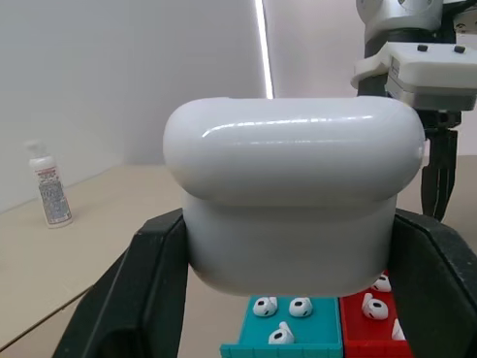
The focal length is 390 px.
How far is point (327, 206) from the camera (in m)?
0.082
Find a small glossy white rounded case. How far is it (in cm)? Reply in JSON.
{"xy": [292, 182], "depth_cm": 7.5}
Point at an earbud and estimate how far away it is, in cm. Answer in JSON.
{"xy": [374, 309], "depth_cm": 26.4}
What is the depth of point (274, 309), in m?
0.289
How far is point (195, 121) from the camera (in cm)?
7.6
